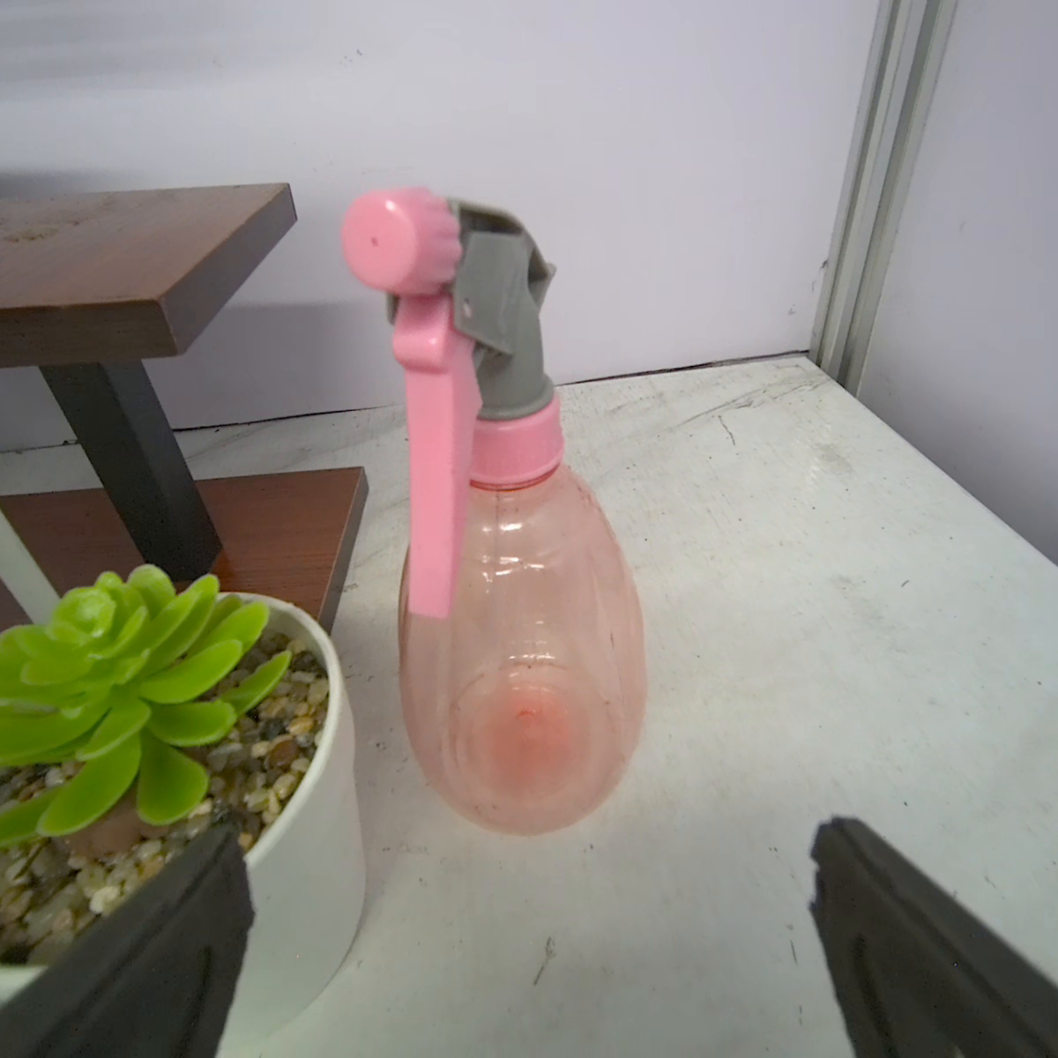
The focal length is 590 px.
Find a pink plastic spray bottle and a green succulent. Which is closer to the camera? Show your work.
Pink plastic spray bottle: at (521, 611), depth ≈ 15.9 cm
Green succulent: at (92, 685), depth ≈ 12.1 cm
Compare the depths: 12.1 < 15.9
Closer to the camera: green succulent
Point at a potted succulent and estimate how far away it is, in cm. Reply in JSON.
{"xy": [51, 824], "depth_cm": 10.5}
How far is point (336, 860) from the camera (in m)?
0.152
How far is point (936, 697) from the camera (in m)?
0.240
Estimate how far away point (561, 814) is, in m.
0.202
